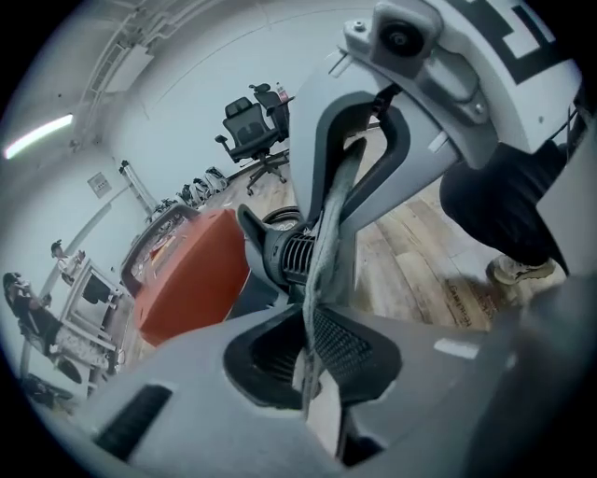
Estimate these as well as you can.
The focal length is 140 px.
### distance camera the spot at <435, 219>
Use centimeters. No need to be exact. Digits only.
50

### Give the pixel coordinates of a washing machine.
Not found

